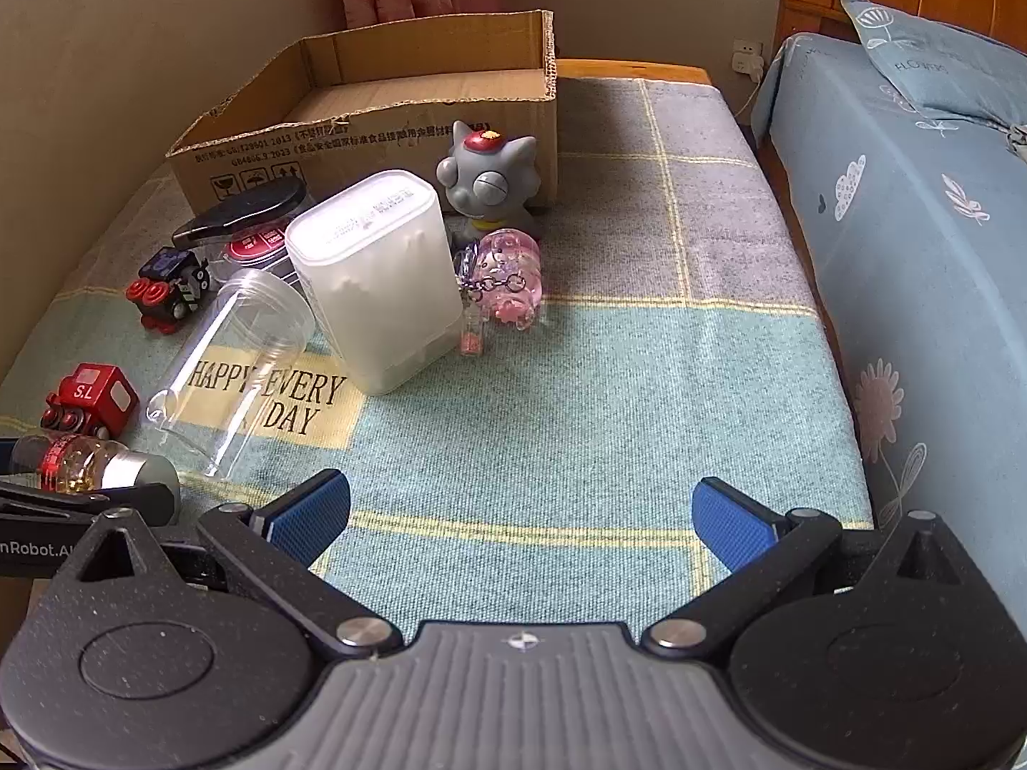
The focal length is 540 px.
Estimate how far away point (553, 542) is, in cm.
19.6
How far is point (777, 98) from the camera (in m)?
1.102
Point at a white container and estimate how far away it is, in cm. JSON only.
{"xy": [371, 259], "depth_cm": 19.8}
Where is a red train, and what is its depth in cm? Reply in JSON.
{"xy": [94, 401], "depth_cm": 21.6}
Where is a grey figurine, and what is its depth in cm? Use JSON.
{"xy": [487, 175], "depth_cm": 25.6}
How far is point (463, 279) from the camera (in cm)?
26.2
